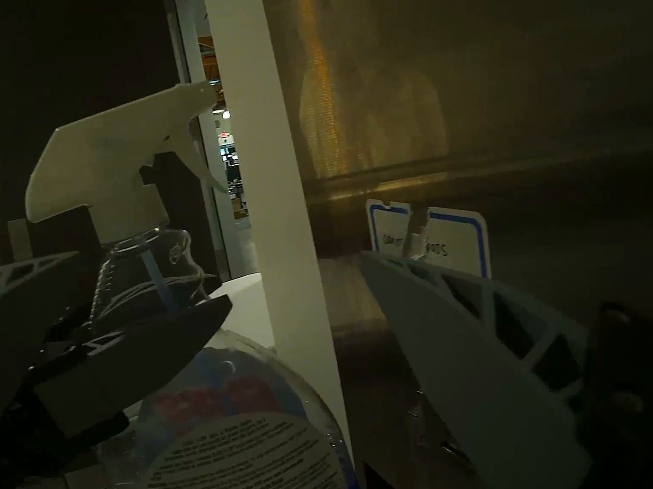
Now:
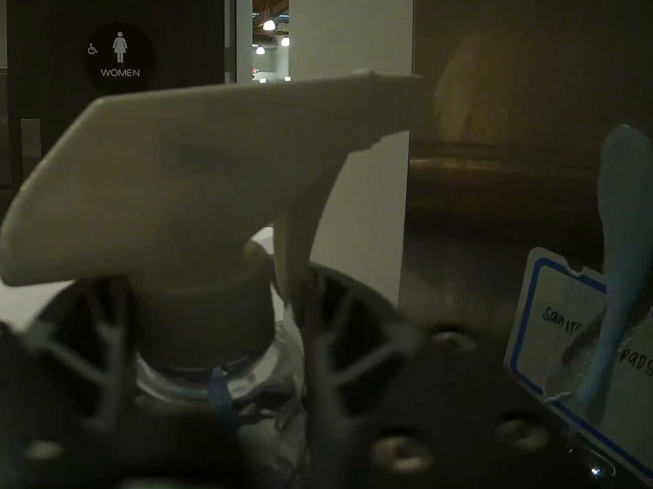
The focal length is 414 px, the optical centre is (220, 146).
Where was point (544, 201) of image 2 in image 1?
[362, 170]
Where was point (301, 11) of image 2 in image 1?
[229, 79]
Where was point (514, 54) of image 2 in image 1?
[327, 87]
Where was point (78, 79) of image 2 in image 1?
hidden
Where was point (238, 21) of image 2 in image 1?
hidden
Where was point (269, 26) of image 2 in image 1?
hidden
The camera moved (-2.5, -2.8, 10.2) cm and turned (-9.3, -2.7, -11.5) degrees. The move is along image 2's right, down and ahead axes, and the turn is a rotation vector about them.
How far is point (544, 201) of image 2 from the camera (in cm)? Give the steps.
In image 1: (362, 170)
Lens distortion: too large to triangulate
Depth by eye ≈ 14.1 cm
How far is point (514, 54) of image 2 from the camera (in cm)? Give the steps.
In image 1: (327, 87)
Lens distortion: too large to triangulate
Depth by eye ≈ 15.2 cm
